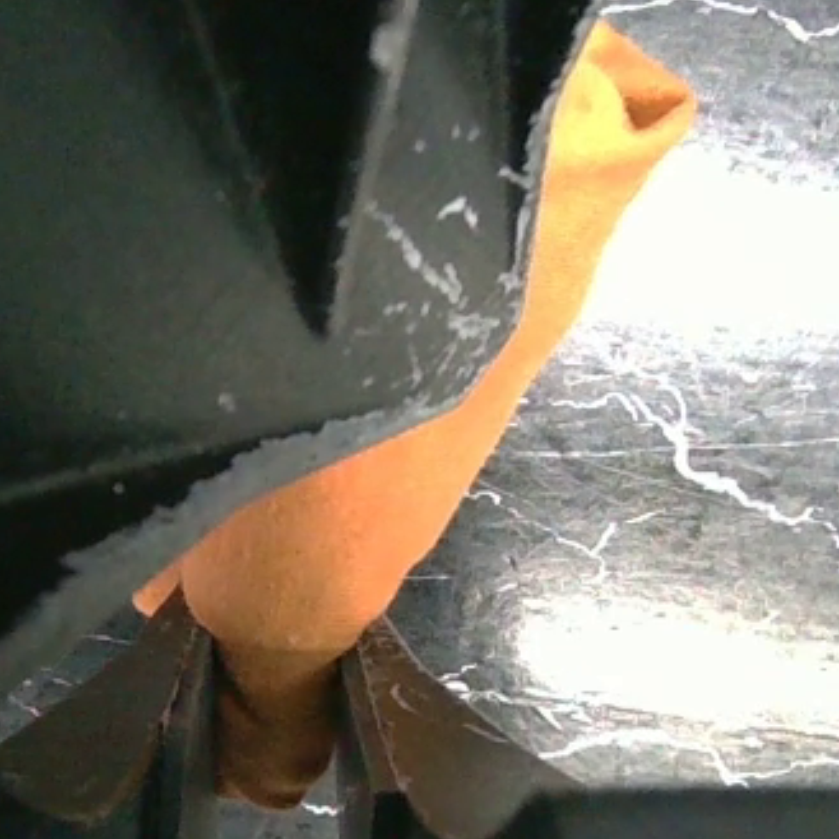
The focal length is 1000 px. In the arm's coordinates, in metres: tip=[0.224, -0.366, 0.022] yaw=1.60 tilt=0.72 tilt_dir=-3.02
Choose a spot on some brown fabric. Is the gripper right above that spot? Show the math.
Brown fabric: pixel (309, 562)
Spot straight below the gripper: (286, 604)
Offset right in the picture: about 0.006 m
Offset up in the picture: about 0.016 m
Picture right, in the arm's axes = (cos(yaw), sin(yaw)) = (cos(1.60), sin(1.60)) = (-0.029, 1.000)
Picture up, in the arm's axes = (-sin(yaw), cos(yaw)) = (-1.000, -0.029)
Move = offset right * picture right + offset up * picture up = 0.006 * (-0.029, 1.000) + 0.016 * (-1.000, -0.029) = (-0.016, 0.006) m
Goal = tip + move = (0.224, -0.366) + (-0.016, 0.006) = (0.208, -0.360) m
Length of the move = sqrt((-0.016)^2 + 0.006^2) = 0.017 m
Lined up (within 0.02 m)? 0.017 < 0.02, so yes
